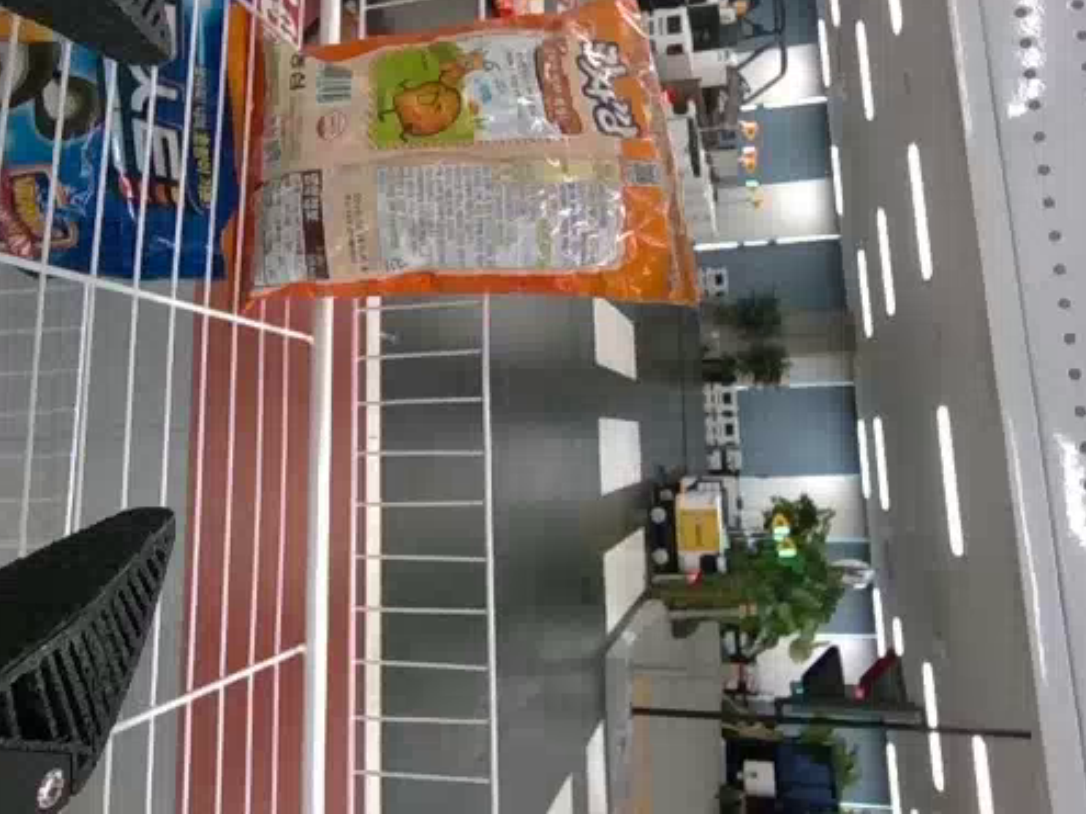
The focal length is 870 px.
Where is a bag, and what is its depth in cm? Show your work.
Location: (477, 154)
Edge pixels: (258, 144), (669, 148)
Span in pixels = √((669 − 258)² + (148 − 144)²) = 411 px
Physical span ≈ 20.3 cm
Depth = focal length × physical span ÷ span in pixels = 870 × 20.3 ÷ 411 = 43.0 cm
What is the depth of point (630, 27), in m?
0.458
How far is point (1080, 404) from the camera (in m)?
0.368
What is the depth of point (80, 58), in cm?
42.3
